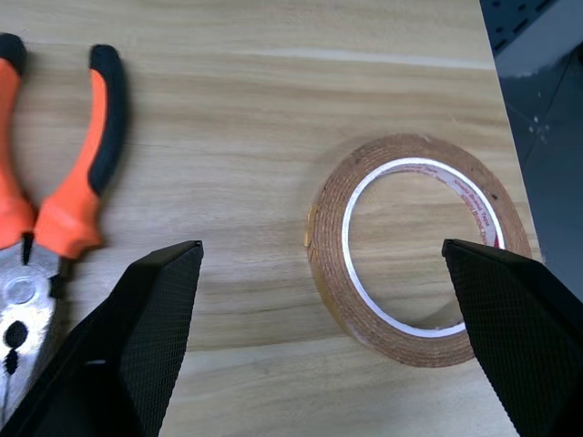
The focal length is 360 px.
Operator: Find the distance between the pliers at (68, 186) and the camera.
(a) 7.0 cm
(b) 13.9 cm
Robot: (b) 13.9 cm
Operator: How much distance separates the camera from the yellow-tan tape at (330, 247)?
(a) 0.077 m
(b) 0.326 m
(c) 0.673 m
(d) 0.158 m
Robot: (d) 0.158 m
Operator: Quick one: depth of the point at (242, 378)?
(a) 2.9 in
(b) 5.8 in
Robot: (b) 5.8 in
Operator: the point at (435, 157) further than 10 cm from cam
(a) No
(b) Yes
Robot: (b) Yes
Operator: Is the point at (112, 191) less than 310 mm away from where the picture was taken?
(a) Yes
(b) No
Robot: (a) Yes
